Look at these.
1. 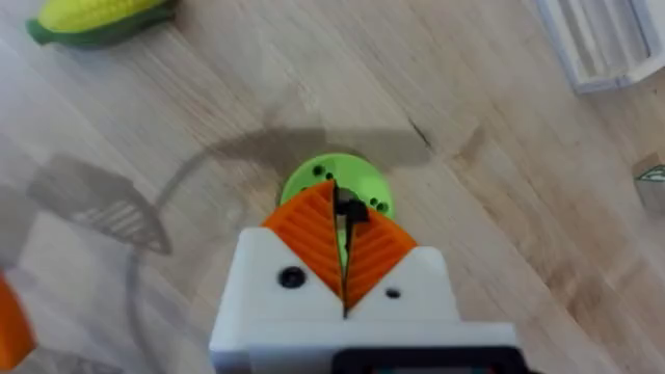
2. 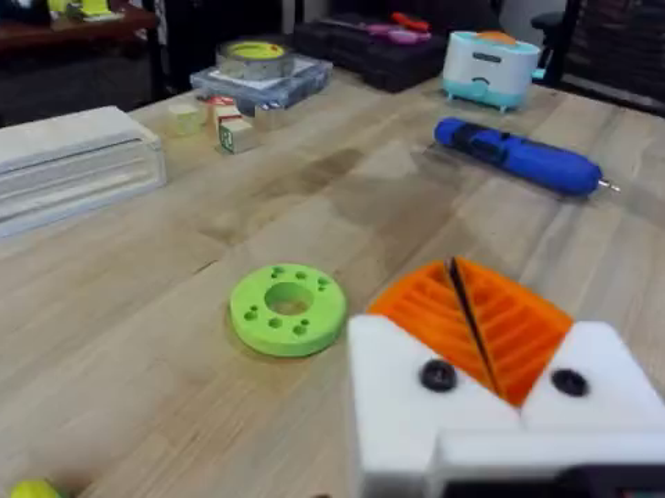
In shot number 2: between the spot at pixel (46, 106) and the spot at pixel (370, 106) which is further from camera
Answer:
The spot at pixel (46, 106)
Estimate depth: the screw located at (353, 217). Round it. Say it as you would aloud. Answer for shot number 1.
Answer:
Eighteen centimetres
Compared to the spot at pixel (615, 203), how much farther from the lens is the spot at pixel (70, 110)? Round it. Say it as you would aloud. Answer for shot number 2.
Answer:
Two hundred thirteen centimetres
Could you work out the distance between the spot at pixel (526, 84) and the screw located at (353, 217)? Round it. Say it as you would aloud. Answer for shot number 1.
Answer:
Twenty-three centimetres
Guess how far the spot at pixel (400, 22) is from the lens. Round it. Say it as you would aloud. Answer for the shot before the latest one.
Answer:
Thirty centimetres
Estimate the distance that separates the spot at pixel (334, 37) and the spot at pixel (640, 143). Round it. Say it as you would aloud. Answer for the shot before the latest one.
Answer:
Thirty centimetres
